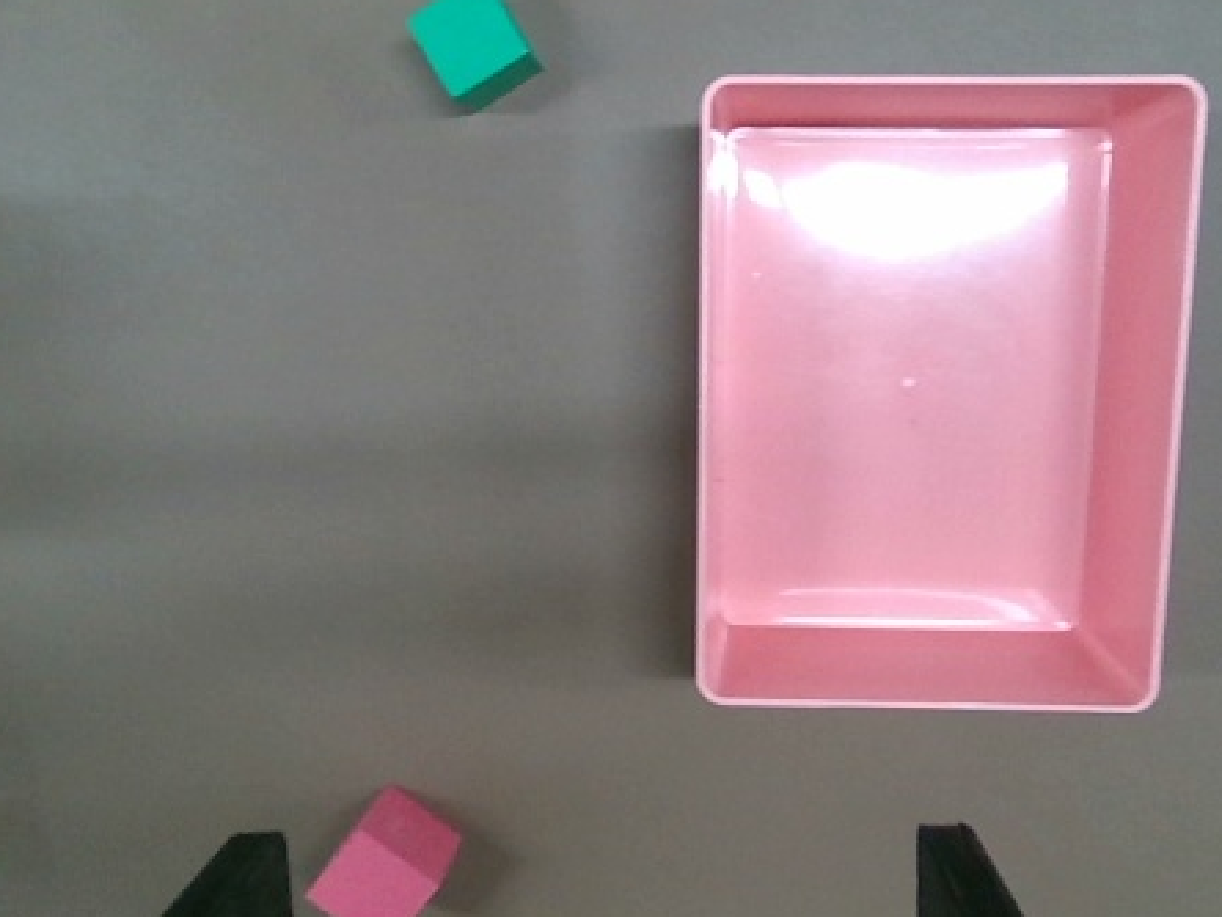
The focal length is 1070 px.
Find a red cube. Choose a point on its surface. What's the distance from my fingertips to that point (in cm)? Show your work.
Where the fingertips would meet: at (604, 841), depth ≈ 16.4 cm
Red cube: at (386, 866), depth ≈ 64.0 cm
Ahead = object depth - fingertip depth = 64.0 - 16.4 = 47.6 cm
Right of the fingertips ≈ -16.3 cm
Down from the fingertips ≈ 18.9 cm
Straight-line distance = √(ahead² + right² + down²) = √(47.6² + (-16.3)² + 18.9²) = 53.7 cm
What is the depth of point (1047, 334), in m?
0.622
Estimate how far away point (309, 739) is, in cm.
69.2
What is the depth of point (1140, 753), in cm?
66.4
